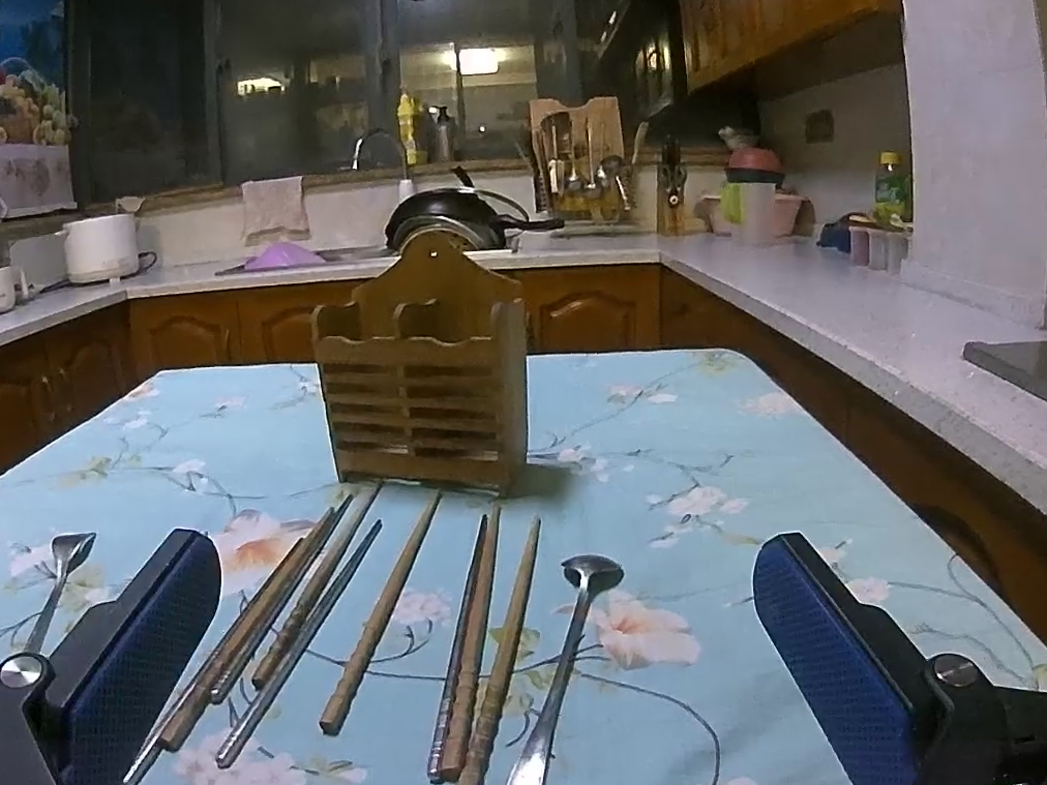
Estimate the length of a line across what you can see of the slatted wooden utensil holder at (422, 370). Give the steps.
Real span ≈ 19.0 cm
Edges: (418, 235), (421, 481)
Span in the image = √((421 - 418)² + (481 - 235)²) = 246 px
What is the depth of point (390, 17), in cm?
203.3
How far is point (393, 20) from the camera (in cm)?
203.4
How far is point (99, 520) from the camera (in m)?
0.416
